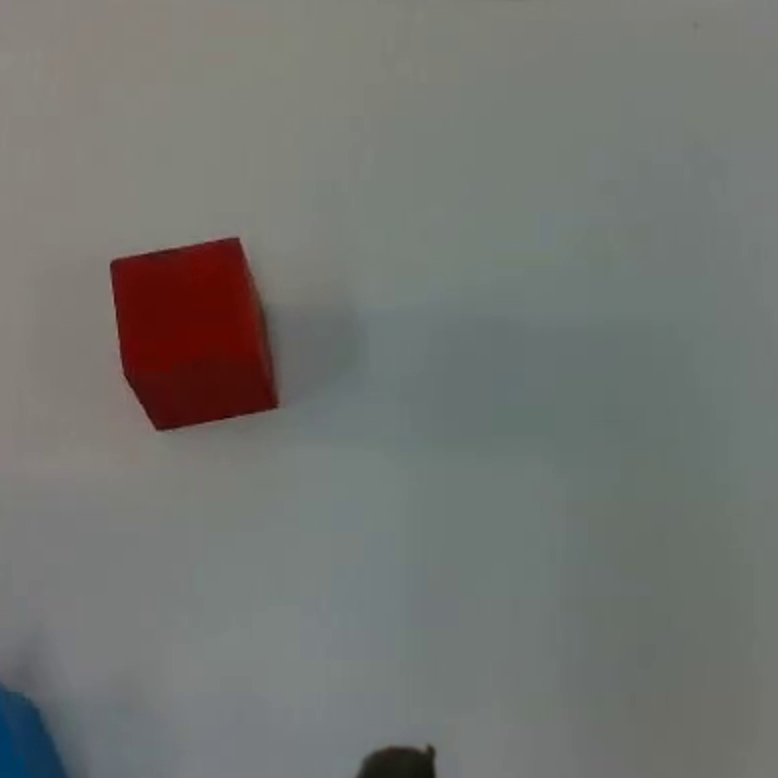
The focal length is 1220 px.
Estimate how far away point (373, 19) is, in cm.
56.0
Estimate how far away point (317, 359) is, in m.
0.495
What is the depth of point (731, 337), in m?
0.497
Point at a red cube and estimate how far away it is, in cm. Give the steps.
Position in the image: (193, 323)
Edge pixels: (175, 248), (208, 421)
Apparent size = sqrt((208 - 175)^2 + (421 - 248)^2) = 176 px
Actual size: about 6.7 cm
Depth = focal length * actual size / apparent size = 1220 * 6.7 / 176 = 46.4 cm
